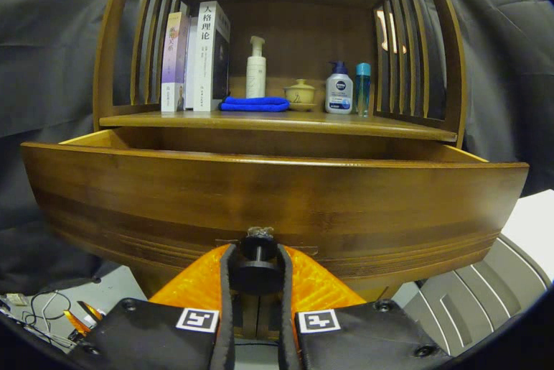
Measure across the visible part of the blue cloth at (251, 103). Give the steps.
True size ≈ 13.3 cm
Edges: (221, 103), (288, 104)
Size in pixels = sqrt((288 - 221)^2 + (104 - 103)^2) = 67 px
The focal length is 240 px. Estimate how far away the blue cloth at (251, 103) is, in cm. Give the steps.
Distance from the camera = focal length * true size / size in pixels = 240 * 13.3 / 67 = 47.6 cm
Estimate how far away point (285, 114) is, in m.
0.386
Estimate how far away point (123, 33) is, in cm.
68.8
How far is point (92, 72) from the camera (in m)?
0.674
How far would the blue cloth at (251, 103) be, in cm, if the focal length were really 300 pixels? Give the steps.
Distance from the camera = focal length * true size / size in pixels = 300 * 13.3 / 67 = 59.6 cm
